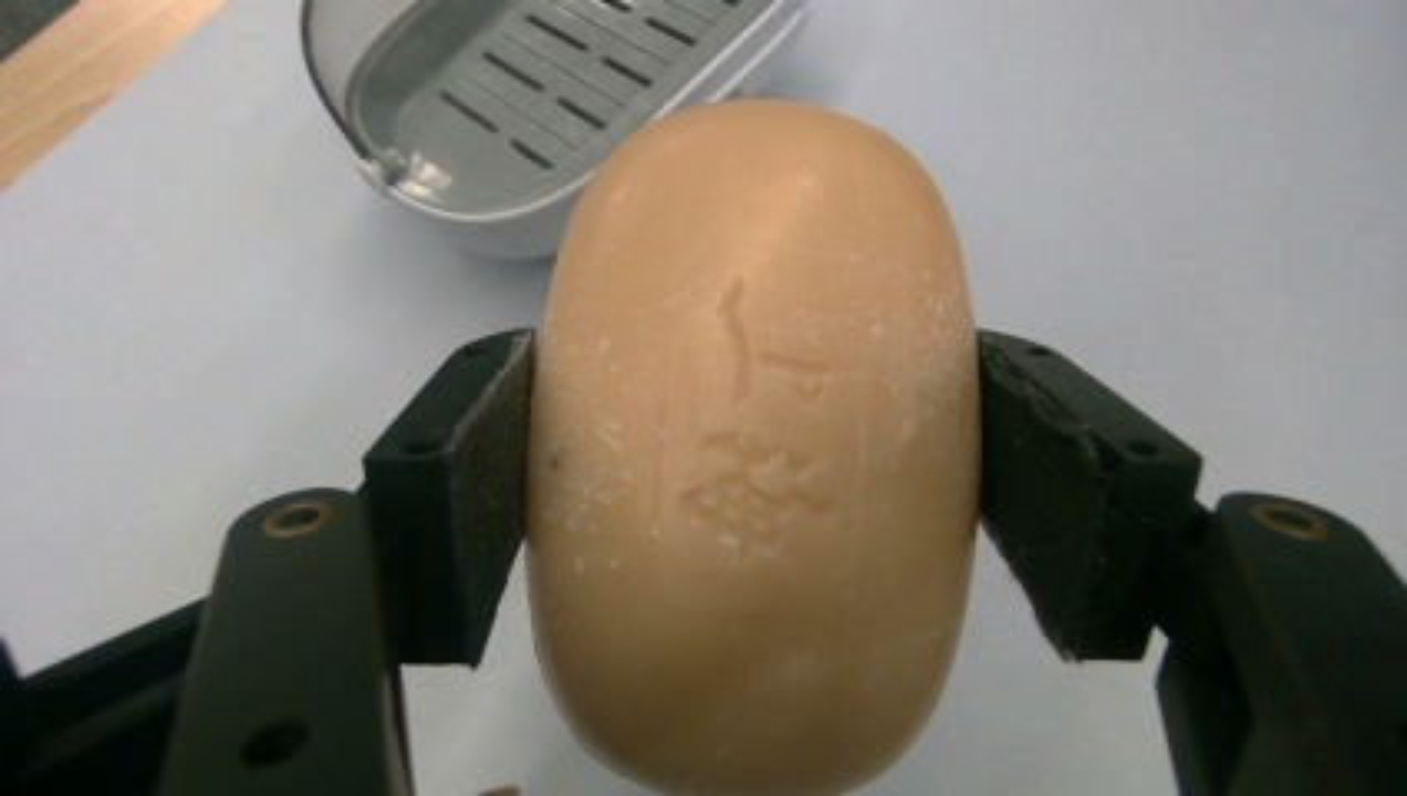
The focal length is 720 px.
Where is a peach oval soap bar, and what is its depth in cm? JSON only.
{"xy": [754, 436], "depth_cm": 8.1}
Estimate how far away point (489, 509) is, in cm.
8.2
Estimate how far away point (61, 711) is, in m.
0.062
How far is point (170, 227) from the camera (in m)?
0.214
